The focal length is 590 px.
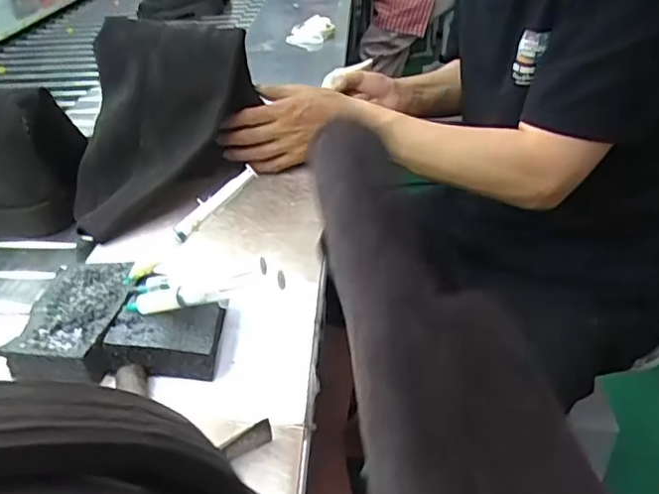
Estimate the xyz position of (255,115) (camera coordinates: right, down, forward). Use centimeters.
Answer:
(-9.1, -16.1, 72.1)

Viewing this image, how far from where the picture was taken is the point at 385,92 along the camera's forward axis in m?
0.879

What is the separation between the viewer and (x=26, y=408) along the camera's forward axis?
11.6cm

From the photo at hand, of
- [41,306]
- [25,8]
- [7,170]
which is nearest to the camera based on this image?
[41,306]

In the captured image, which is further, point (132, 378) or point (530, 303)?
point (530, 303)

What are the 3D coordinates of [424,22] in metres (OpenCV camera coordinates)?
(0.366, -0.874, 2.337)

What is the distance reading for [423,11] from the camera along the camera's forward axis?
228.4 cm

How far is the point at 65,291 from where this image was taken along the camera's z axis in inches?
20.51

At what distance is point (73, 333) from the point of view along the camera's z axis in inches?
18.76

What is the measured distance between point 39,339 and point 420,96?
679 mm

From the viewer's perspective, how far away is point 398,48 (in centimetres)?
241.8

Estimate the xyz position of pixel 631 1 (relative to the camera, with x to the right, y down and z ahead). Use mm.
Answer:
(291, -237, 595)

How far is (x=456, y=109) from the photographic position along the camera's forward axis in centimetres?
100.7

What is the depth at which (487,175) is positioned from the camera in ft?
2.250

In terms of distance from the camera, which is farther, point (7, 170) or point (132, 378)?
point (7, 170)

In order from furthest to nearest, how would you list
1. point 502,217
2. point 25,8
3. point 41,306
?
point 25,8
point 502,217
point 41,306

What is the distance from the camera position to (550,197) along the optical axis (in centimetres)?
69.1

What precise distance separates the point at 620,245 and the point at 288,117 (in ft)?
1.577

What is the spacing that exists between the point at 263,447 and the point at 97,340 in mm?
161

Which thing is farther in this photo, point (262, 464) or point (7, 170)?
point (7, 170)

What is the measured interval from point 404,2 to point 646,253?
1.994 m

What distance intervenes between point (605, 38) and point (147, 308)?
519mm

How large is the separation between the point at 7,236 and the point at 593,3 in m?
0.751
